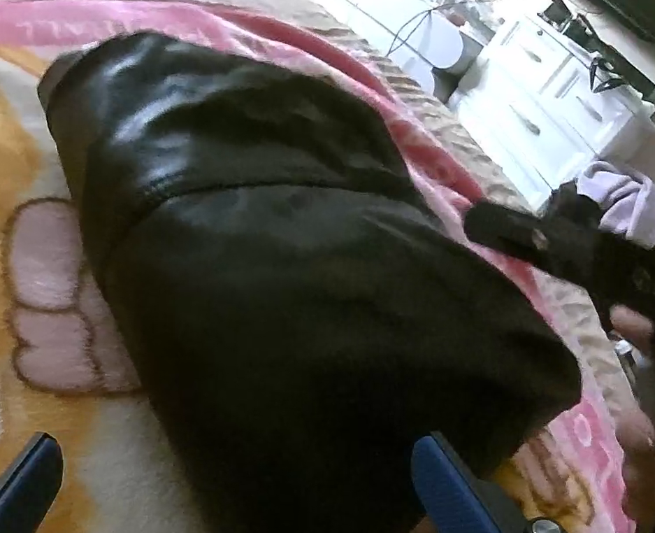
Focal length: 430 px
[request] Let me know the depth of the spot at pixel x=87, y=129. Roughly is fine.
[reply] The camera is 0.19 meters from the spot at pixel x=87, y=129.
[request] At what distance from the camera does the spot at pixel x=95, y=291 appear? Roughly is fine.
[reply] 0.21 meters or so.
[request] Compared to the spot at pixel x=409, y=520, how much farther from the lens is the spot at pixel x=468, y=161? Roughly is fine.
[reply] It's 0.49 meters farther away.
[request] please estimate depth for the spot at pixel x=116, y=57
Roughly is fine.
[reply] 0.20 meters.
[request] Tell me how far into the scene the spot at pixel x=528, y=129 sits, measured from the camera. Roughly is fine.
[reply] The depth is 1.26 meters.
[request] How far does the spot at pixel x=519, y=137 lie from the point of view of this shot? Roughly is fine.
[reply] Roughly 1.28 meters.
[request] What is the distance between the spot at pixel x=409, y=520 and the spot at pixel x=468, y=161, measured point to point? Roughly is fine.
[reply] That's roughly 0.58 meters.
